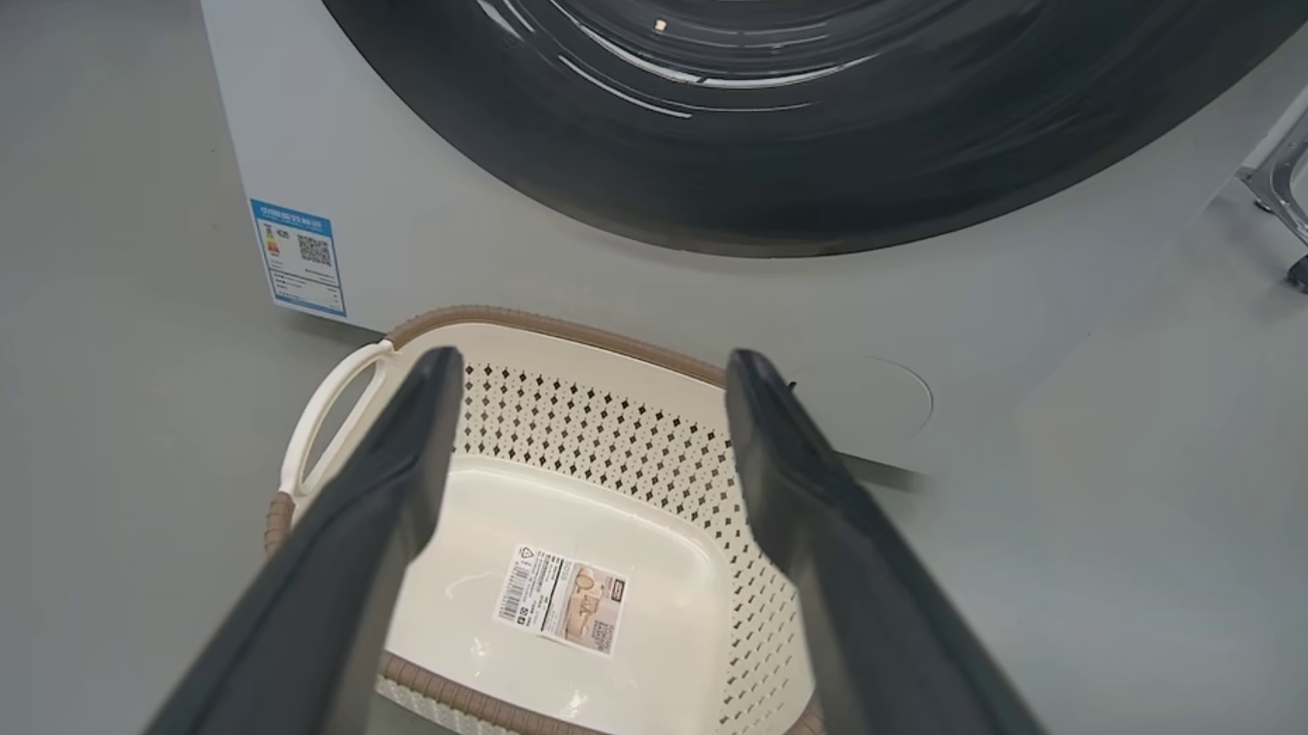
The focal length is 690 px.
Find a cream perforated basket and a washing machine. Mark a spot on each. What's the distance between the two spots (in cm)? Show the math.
Cream perforated basket: at (594, 464), depth ≈ 50.1 cm
Washing machine: at (781, 68), depth ≈ 36.1 cm
Gap in the image plane ≈ 26.7 cm
Depth gap = 50.1 - 36.1 = 14.0 cm
Total distance = √(gap in the image plane² + depth gap²) = √(26.7² + 14.0²) = 30.1 cm
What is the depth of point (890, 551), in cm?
6.9
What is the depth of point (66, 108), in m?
0.800
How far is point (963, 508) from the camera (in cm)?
55.0
